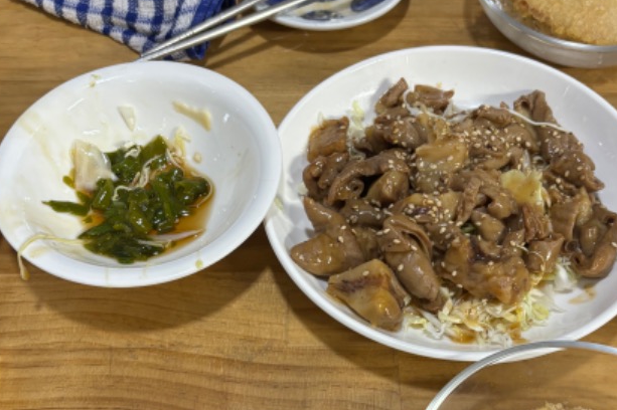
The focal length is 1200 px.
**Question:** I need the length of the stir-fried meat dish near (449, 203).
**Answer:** 163 millimetres

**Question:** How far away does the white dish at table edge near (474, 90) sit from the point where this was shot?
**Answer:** 710 millimetres

